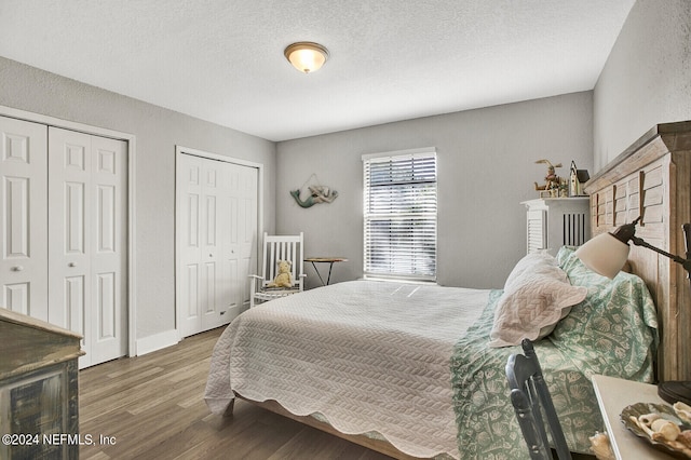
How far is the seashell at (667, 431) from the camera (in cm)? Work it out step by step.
Edge pixels: (651, 430), (681, 430)
Actual size ≈ 6.6 cm
Apparent size = 681 − 651 = 30 px
Focal length ≈ 350 px
Distance from the camera = focal length × actual size / apparent size = 350 × 6.6 / 30 = 77.0 cm
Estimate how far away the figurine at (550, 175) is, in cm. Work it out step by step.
Edge pixels: (546, 159), (546, 190)
Actual size ≈ 27.7 cm
Apparent size = 190 − 159 = 31 px
Distance from the camera = focal length × actual size / apparent size = 350 × 27.7 / 31 = 312.7 cm
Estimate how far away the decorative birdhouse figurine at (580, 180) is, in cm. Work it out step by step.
Edge pixels: (574, 160), (570, 196)
Actual size ≈ 29.3 cm
Apparent size = √((574 − 570)² + (196 − 160)²) = 36 px
Distance from the camera = focal length × actual size / apparent size = 350 × 29.3 / 36 = 284.9 cm
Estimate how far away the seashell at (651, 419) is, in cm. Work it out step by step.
Edge pixels: (638, 417), (662, 417)
Actual size ≈ 5.8 cm
Apparent size = 662 − 638 = 24 px
Distance from the camera = focal length × actual size / apparent size = 350 × 5.8 / 24 = 84.6 cm
